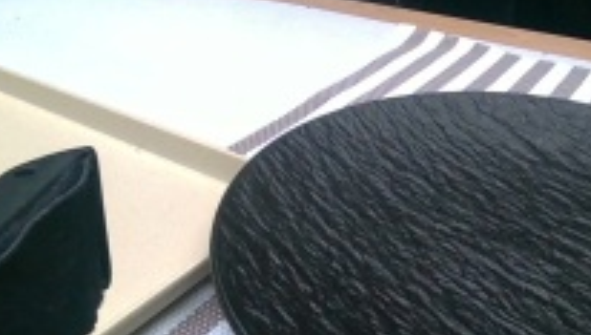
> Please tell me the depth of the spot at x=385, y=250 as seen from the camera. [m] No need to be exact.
Roughly 0.22 m
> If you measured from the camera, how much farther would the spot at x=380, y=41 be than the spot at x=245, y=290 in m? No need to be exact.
Roughly 0.26 m
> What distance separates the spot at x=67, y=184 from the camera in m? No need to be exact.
Roughly 0.08 m
